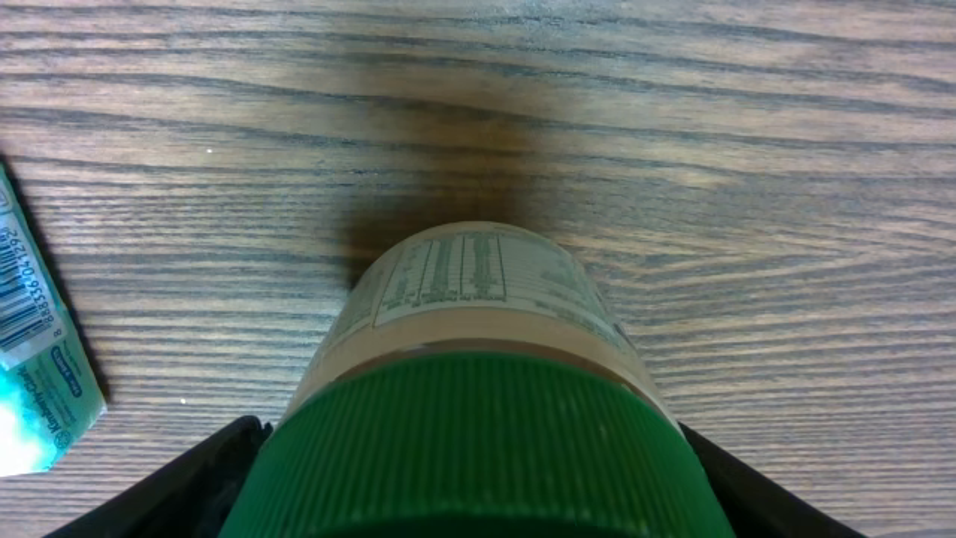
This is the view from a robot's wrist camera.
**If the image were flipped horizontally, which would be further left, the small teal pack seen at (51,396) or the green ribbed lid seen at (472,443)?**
the green ribbed lid

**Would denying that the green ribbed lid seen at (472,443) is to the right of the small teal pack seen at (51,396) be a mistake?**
yes

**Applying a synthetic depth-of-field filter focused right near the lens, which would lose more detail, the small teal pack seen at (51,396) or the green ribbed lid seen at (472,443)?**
the small teal pack

